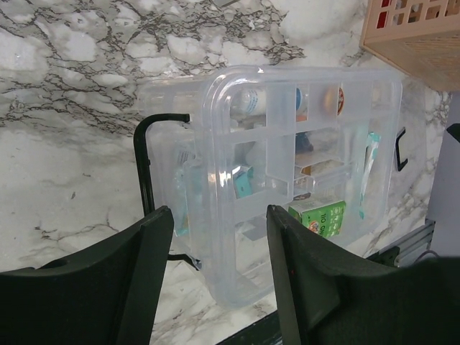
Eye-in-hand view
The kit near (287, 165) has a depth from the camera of 0.191 metres.
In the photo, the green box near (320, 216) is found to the right of the gripper.
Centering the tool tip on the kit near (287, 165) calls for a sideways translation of 0.045 metres right.
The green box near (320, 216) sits 0.232 metres from the camera.
